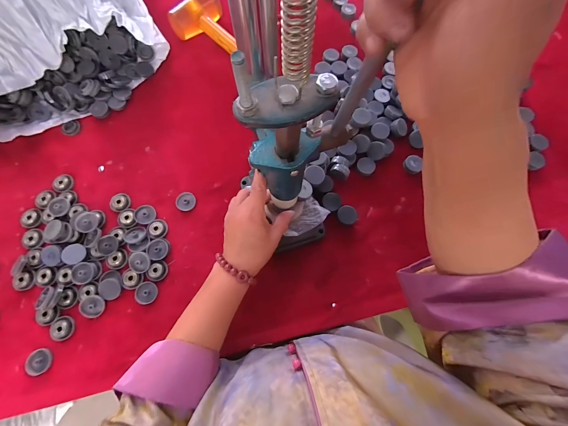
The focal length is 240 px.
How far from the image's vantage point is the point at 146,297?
0.38m

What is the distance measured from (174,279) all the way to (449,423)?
0.37 m

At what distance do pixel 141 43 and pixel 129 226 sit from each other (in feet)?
1.27

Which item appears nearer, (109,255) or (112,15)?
(109,255)

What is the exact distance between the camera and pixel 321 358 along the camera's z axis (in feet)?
0.89

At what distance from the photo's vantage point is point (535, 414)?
0.568ft

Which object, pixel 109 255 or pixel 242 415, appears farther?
pixel 109 255

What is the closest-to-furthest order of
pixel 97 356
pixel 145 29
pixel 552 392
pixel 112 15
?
pixel 552 392, pixel 97 356, pixel 112 15, pixel 145 29

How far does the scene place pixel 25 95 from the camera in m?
0.46

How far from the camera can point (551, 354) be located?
0.590ft

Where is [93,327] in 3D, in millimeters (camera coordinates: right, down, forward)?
(-299, 179, 376)

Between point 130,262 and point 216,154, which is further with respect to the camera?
point 216,154

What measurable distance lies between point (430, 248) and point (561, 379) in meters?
0.12

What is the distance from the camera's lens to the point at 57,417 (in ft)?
3.14

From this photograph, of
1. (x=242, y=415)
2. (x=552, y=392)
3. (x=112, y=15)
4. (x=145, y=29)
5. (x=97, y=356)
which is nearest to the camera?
(x=552, y=392)

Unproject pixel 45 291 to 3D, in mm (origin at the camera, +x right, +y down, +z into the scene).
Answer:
(-371, 122, 373)

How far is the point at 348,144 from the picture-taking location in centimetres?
43.8

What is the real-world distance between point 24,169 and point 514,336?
2.454 ft

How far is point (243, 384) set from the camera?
0.26 meters

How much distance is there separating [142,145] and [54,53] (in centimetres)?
23.5

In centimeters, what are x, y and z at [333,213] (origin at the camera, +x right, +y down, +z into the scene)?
(8.4, 0.1, 41.2)

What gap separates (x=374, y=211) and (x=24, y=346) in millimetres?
597

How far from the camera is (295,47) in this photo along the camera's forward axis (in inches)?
4.82
